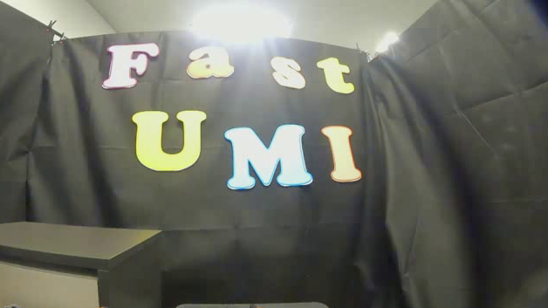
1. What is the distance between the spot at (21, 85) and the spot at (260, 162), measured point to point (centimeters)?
115.6 centimeters
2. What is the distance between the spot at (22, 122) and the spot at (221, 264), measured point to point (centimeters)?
110.0 centimeters
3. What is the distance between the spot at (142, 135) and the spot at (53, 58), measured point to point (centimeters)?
71.8 centimeters
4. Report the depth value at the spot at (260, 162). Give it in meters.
1.211 meters
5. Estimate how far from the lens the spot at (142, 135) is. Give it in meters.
1.139 meters
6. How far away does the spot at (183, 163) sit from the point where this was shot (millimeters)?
1151 millimeters
